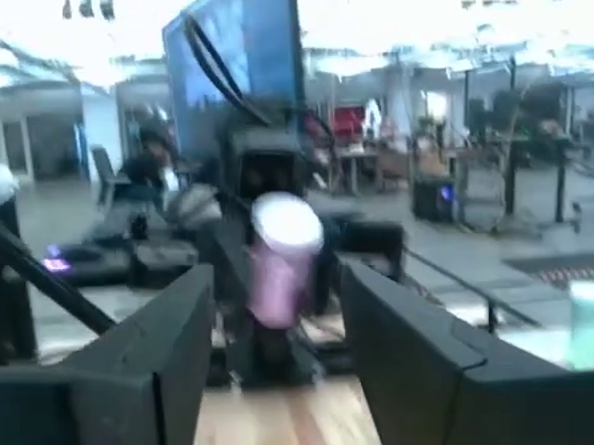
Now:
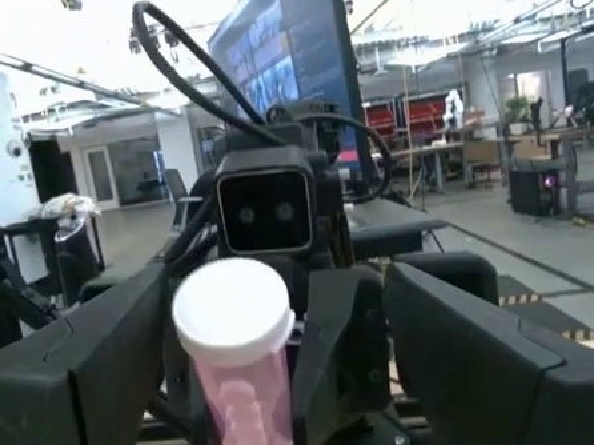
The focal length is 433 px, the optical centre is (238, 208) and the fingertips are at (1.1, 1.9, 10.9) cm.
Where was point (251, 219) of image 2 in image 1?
[258, 183]
